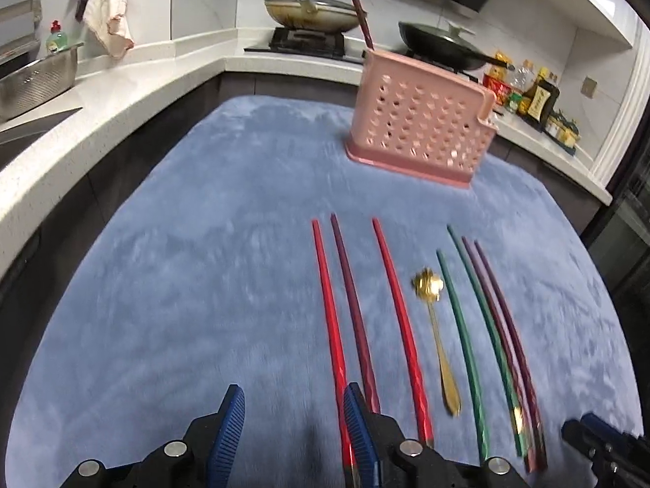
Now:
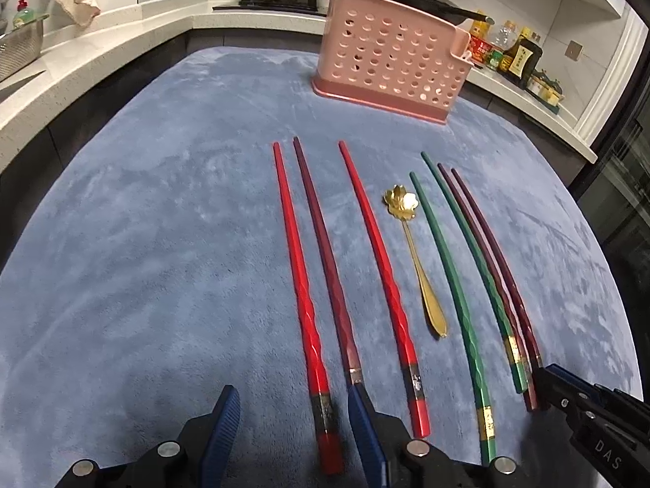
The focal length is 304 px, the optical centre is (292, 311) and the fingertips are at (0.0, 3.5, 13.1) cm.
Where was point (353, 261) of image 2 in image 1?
[384, 347]
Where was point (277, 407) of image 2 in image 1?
[316, 476]
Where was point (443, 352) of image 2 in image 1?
[456, 426]
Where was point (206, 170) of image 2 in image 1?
[250, 246]
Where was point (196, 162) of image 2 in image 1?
[240, 237]
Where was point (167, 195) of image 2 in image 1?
[214, 271]
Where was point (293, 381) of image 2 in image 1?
[329, 454]
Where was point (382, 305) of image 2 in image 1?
[406, 386]
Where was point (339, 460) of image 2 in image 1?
out of view
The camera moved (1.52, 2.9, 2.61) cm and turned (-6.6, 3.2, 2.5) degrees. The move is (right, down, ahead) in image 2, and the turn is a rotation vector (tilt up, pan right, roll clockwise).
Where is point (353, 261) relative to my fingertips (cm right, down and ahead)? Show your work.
Same point in image 1: (384, 347)
Lens distortion: small
With the camera's turn undone = (384, 347) rotated by (6.6, -3.2, -2.5) degrees = (366, 308)
Shift in y = 308 - 261 = 47 px
Pixels from centre = 308 - 311 = -3 px
Depth = (focal length * move down - pixels from centre * move ahead) / shift = (304 * 2.9 - (-3) * 2.61) / 47 = (881.6 - (-7.83)) / 47 = 889.43 / 47 = 18.9 cm
Right of the camera = (x - centre x) * depth / focal length = (353 - 292) * 18.9 / 304 = 3.8 cm
Down from the camera = (y - centre y) * depth / focal length = (261 - 311) * 18.9 / 304 = -3.1 cm
From the fingertips = (right, down, depth) - fingertips = (3.8, -3.1, 18.9) - (0.0, 3.5, 13.1) = (3.8, -6.6, 5.8) cm
Is that point where the fingertips would close? no
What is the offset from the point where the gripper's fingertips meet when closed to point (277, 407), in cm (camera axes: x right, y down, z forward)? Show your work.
Same point in image 1: (316, 476)
Lens distortion: too large to triangulate
Depth by eye ~ 13.9 cm
Right of the camera = (x - centre x) * depth / focal length = (277 - 292) * 13.9 / 304 = -0.7 cm
Down from the camera = (y - centre y) * depth / focal length = (407 - 311) * 13.9 / 304 = 4.4 cm
From the fingertips = (right, down, depth) - fingertips = (-0.7, 4.4, 13.9) - (0.0, 3.5, 13.1) = (-0.7, 0.9, 0.8) cm
Is that point where the fingertips would close? maybe
